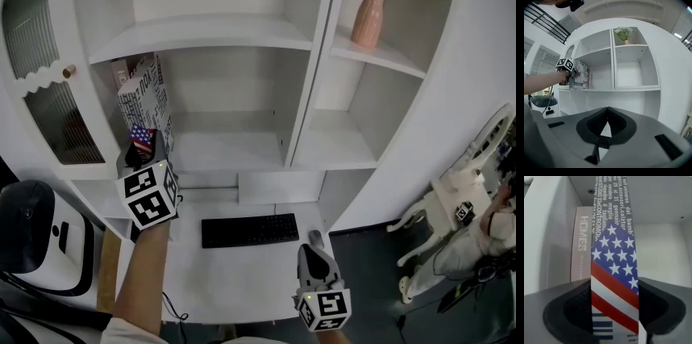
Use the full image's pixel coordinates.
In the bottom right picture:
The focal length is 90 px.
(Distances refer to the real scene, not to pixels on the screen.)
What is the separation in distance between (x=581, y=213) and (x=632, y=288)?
17.1 cm

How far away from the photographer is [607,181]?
0.260 ft

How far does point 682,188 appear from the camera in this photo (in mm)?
132

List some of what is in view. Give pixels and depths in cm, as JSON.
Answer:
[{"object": "pale book", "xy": [582, 244], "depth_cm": 17.3}]

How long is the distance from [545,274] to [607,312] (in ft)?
0.261

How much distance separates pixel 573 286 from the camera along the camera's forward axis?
77 mm

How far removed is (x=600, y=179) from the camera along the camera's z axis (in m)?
0.080

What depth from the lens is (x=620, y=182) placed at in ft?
0.258

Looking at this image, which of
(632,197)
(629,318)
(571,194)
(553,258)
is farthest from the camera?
(632,197)

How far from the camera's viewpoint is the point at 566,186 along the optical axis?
4.79 inches

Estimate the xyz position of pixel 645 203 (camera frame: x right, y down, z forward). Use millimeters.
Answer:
(100, -142, 204)

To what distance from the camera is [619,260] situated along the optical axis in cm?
7.9

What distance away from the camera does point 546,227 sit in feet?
0.322

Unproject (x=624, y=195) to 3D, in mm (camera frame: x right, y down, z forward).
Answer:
(17, -64, 79)

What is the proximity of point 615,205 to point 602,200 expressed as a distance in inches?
0.56

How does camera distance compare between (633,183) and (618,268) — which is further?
(633,183)

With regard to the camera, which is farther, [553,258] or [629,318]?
[553,258]

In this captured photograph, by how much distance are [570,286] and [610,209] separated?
77 millimetres
